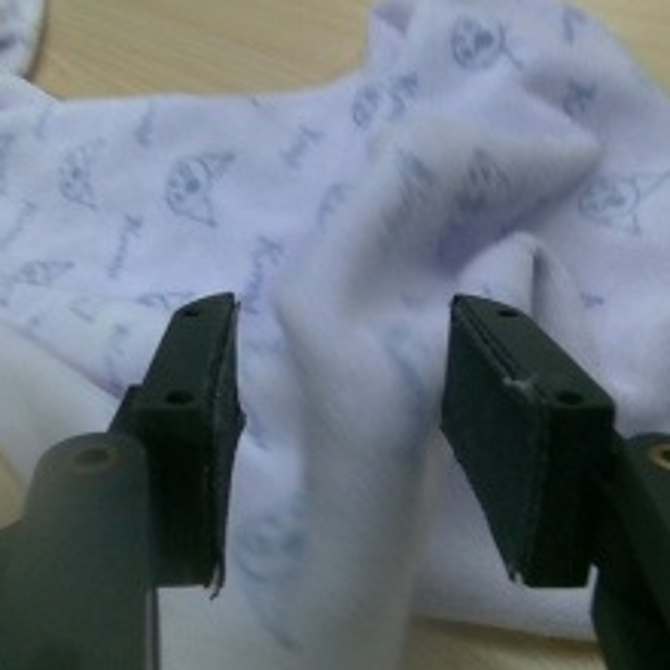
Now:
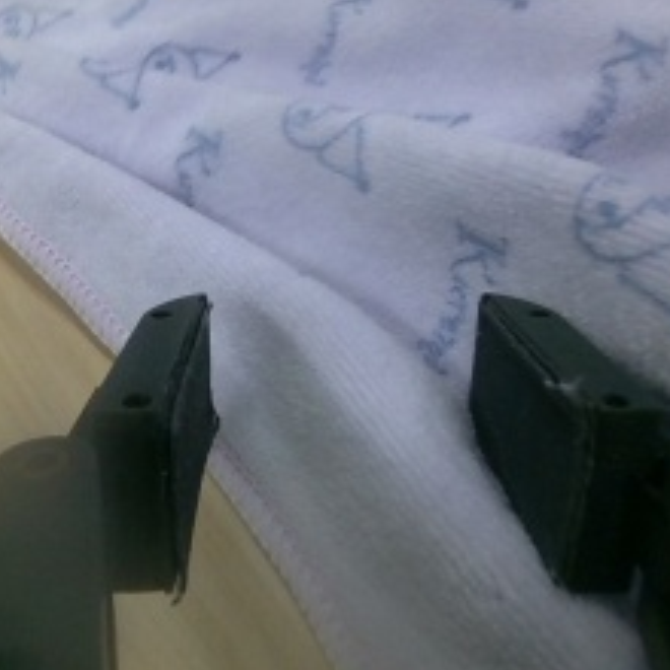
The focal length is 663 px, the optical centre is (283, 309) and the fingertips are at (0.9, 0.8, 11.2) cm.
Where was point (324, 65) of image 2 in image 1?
[118, 266]
